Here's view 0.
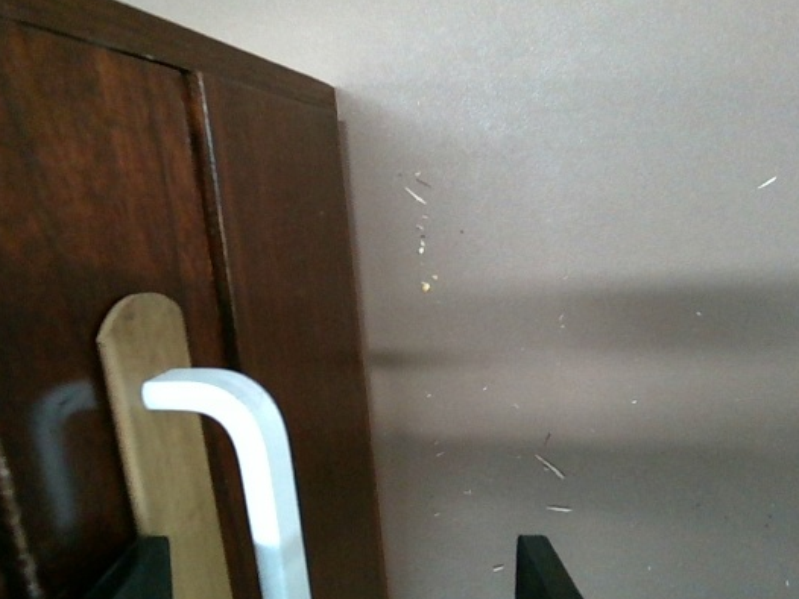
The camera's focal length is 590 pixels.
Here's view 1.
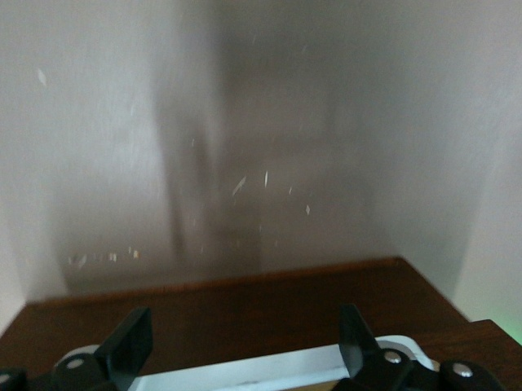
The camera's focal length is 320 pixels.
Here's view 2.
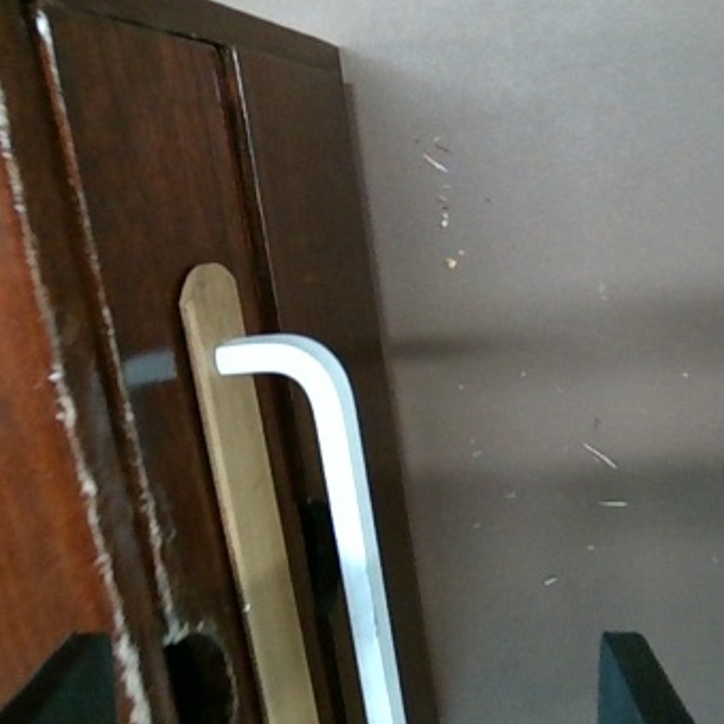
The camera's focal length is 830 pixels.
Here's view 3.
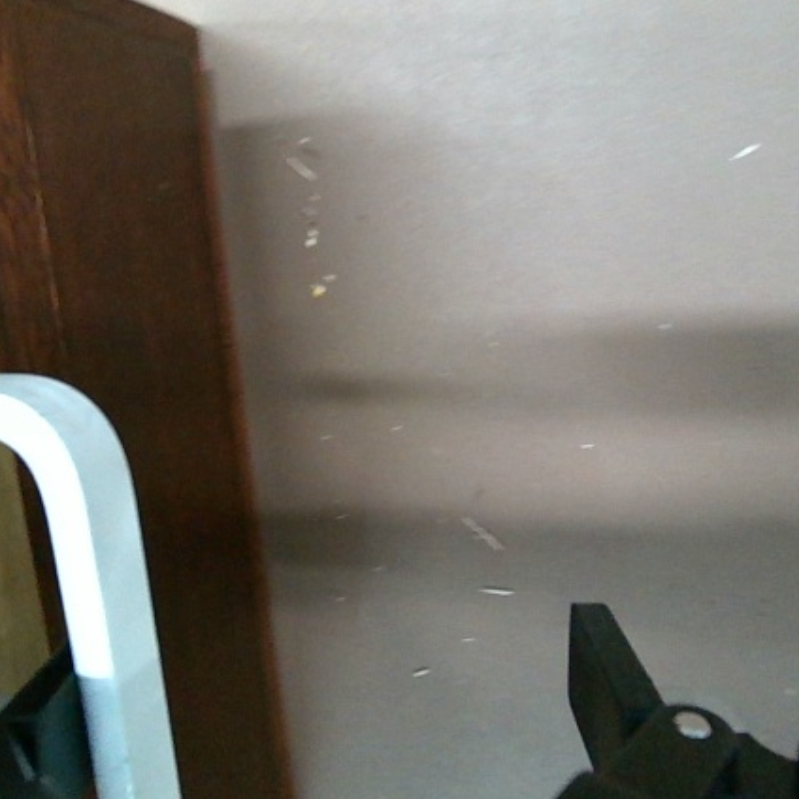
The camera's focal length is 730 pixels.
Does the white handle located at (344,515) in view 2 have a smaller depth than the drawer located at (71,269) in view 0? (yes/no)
no
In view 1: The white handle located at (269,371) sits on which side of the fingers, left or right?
right
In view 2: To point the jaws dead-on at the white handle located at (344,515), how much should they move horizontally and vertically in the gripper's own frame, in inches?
left by 0.2 inches / up by 0.7 inches
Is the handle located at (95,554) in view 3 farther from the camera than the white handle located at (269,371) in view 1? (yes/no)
no
